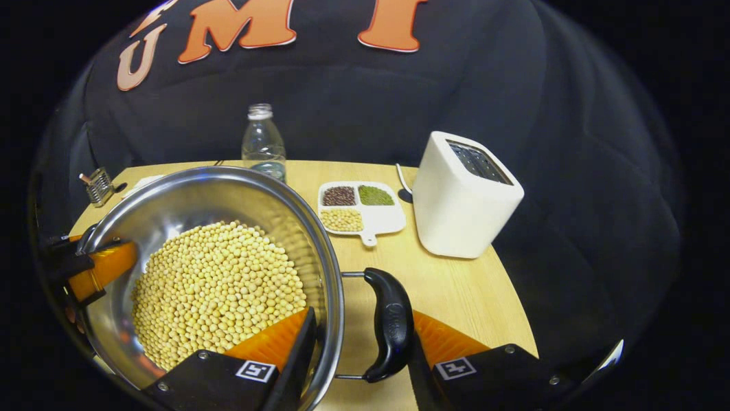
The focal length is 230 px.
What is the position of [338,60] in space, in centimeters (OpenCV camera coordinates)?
(-5.4, -38.7, 40.9)

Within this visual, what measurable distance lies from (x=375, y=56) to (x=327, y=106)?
193 millimetres

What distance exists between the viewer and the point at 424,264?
1.043 feet

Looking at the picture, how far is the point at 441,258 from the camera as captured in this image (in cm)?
33.3

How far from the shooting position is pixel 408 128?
0.57 metres

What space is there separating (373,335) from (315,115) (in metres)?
0.54

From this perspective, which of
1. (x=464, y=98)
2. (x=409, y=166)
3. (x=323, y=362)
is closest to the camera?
(x=323, y=362)

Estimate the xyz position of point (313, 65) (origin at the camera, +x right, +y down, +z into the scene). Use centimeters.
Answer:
(-11.4, -37.5, 40.9)

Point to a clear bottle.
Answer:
(263, 141)

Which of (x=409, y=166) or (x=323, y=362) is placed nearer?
(x=323, y=362)

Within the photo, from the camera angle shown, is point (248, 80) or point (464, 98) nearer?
point (248, 80)

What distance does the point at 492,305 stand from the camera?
0.847 ft

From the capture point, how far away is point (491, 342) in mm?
204

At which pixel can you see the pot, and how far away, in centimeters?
[200, 174], 16.4 centimeters

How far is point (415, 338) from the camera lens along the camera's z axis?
0.09 meters

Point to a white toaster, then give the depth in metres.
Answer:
[464, 195], 0.261 metres

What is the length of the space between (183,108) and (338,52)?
0.45m

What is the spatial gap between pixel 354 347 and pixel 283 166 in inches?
10.68

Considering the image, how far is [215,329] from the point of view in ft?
0.36

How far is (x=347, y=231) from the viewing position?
33.8 centimetres
